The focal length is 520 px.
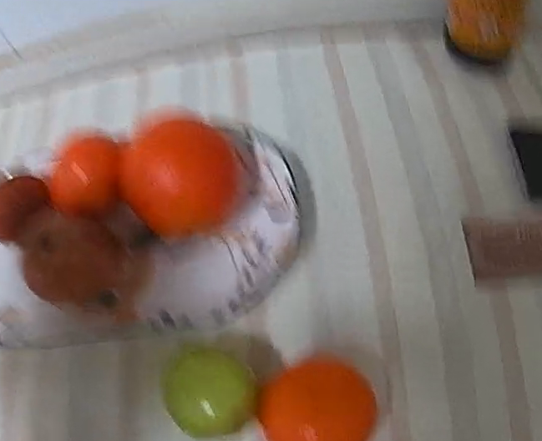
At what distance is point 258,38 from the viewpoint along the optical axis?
448 mm

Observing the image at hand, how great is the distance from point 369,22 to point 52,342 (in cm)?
37.2

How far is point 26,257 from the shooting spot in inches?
11.29

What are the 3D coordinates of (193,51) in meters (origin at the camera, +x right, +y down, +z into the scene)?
(-0.065, -0.156, 0.451)

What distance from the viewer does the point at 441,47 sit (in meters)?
0.433

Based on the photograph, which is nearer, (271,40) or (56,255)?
(56,255)

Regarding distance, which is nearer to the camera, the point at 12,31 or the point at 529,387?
the point at 529,387

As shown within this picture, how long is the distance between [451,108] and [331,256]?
169 millimetres

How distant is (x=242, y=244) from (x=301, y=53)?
197 millimetres

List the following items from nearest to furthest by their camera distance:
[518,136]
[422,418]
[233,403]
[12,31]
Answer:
[233,403] < [422,418] < [518,136] < [12,31]

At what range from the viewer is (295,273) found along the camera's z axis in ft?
1.097

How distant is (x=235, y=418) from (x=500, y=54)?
1.163ft

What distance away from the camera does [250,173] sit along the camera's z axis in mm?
361

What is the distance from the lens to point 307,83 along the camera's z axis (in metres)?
0.419

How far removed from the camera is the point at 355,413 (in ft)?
0.802

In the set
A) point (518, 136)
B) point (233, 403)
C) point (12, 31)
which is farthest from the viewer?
point (12, 31)

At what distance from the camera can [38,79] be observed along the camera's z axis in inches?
17.56

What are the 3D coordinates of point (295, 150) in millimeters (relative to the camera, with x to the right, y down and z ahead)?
(18, -52, 385)

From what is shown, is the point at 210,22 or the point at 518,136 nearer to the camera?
the point at 518,136

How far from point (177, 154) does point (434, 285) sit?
17.9 centimetres

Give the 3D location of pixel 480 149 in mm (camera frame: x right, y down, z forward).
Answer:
(160, -61, 373)

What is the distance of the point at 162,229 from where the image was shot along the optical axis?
1.000 ft

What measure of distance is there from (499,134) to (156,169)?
26.3 cm
